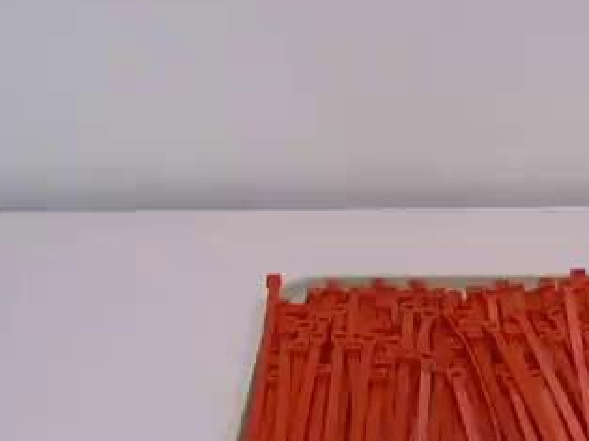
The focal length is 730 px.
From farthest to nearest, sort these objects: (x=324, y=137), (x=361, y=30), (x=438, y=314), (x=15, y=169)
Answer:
(x=15, y=169), (x=324, y=137), (x=361, y=30), (x=438, y=314)

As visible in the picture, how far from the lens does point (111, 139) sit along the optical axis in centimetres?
58.9

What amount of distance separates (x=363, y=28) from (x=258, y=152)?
0.406 feet

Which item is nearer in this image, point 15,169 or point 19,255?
point 19,255

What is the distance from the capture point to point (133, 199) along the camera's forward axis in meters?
0.61

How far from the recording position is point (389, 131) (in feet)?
1.83

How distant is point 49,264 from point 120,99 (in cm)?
13.5

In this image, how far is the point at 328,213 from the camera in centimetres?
55.7

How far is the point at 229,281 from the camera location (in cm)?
48.4

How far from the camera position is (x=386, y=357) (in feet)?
1.25

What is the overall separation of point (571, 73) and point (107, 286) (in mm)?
355

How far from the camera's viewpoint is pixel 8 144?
1.972 ft

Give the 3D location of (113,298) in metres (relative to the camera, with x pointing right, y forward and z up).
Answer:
(-0.110, 0.476, -0.049)

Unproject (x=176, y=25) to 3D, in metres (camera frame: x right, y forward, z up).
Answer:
(-0.079, 0.545, 0.136)

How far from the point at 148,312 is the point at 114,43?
20.8 centimetres

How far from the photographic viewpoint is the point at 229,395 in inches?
15.16

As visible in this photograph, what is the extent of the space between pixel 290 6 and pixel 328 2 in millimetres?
26

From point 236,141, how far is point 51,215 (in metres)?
0.15

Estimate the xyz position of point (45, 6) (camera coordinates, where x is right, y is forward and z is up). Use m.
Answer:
(-0.167, 0.550, 0.146)

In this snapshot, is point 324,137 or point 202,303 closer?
point 202,303

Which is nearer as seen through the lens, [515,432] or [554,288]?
[515,432]

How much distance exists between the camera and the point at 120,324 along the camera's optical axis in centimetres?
45.2

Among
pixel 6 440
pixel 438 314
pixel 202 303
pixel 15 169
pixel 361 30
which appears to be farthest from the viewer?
pixel 15 169
